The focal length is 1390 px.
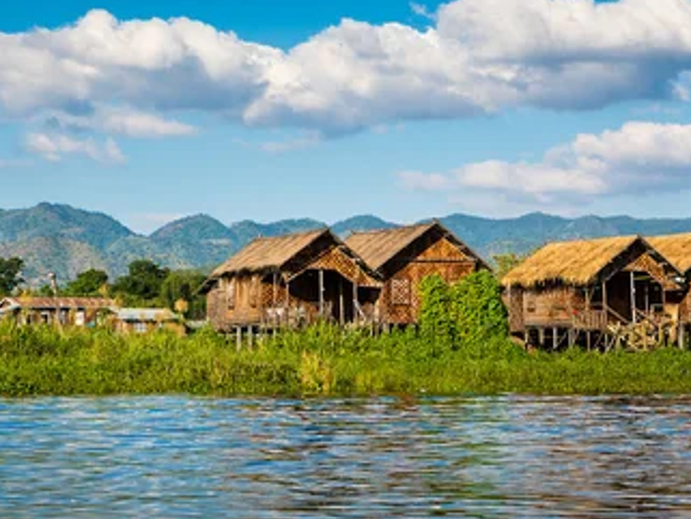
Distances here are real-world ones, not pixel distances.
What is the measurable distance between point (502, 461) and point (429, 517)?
542cm

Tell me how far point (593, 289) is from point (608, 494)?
4327cm

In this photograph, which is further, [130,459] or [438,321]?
[438,321]

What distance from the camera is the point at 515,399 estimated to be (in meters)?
33.2

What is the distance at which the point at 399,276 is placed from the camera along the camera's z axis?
5953cm

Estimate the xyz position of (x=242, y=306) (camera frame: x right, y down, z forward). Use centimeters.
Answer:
(-448, 206, 5994)

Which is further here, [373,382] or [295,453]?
[373,382]

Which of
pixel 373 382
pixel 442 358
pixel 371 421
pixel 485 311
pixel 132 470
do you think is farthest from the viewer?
pixel 485 311

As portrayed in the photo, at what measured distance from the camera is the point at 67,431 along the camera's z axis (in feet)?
77.0

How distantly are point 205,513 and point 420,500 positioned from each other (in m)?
2.44

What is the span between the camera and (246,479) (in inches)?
669

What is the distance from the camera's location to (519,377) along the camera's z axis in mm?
38005

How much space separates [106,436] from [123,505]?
335 inches

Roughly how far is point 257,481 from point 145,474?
1553 millimetres

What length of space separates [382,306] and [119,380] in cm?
2576

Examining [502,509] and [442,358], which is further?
[442,358]

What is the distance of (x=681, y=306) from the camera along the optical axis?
61.3 metres

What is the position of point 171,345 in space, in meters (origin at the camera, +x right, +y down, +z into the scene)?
(-4.73, 2.34, 37.36)

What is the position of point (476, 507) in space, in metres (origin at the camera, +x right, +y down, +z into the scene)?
(1.35, 2.56, 14.33)

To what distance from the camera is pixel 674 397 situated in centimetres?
3495

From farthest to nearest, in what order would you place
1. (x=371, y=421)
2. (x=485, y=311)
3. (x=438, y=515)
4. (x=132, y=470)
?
(x=485, y=311)
(x=371, y=421)
(x=132, y=470)
(x=438, y=515)

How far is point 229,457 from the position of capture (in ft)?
64.0

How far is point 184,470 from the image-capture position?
703 inches
